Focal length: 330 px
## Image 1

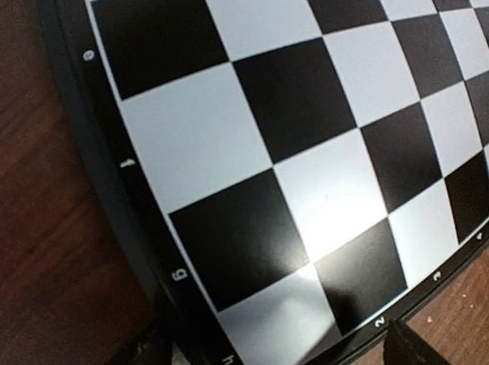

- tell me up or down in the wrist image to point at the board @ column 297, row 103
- To be aimed dead at the board @ column 297, row 103, I should move in my camera view up.
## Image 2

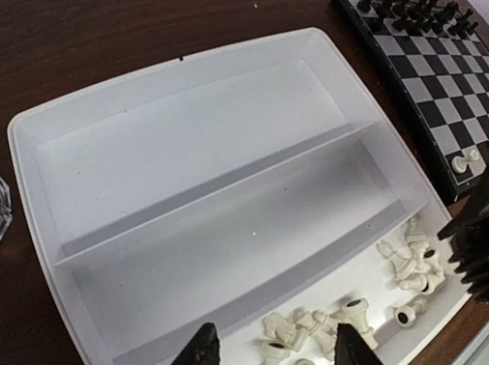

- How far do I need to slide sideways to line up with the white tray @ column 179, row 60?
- The lateral offset of the white tray @ column 179, row 60 from the gripper fingertips is 7.3 centimetres to the left.
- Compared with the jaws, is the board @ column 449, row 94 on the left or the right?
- Relative to the gripper, the board @ column 449, row 94 is on the right.
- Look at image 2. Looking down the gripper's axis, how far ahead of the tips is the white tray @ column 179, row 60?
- The fingertips would draw even with the white tray @ column 179, row 60 after a forward move of 17.4 centimetres.
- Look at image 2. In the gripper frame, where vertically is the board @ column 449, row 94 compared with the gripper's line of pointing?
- The up/down offset of the board @ column 449, row 94 from the tool axis, in the gripper's frame, is 2.9 centimetres up.
